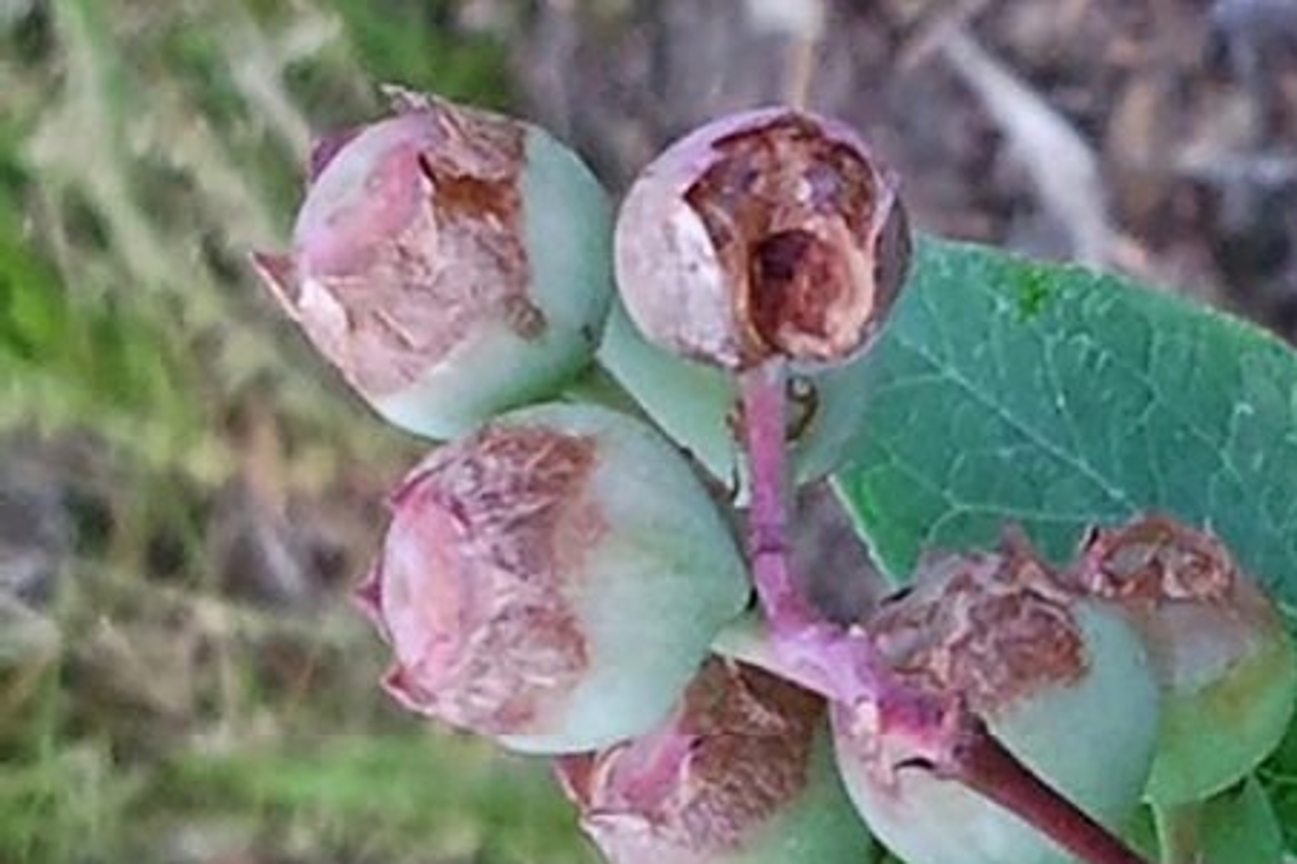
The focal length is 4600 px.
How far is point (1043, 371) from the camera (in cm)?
18.0
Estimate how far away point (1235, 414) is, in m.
0.18
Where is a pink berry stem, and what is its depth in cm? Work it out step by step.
Location: (776, 575)
Endpoints: (741, 374), (888, 727)
Size in pixels = √((888 − 741)² + (727 − 374)²) = 382 px
Real size ≈ 1.1 cm
Depth = focal length × real size / size in pixels = 4600 × 1.1 / 382 = 13.2 cm
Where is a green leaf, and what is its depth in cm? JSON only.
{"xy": [1286, 506], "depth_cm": 17.8}
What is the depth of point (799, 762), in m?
0.14
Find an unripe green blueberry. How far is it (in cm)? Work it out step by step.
Location: (552, 581)
Endpoints: (383, 632), (727, 526)
Size in pixels = √((727 − 383)² + (632 − 526)²) = 360 px
Real size ≈ 1.0 cm
Depth = focal length × real size / size in pixels = 4600 × 1.0 / 360 = 12.8 cm
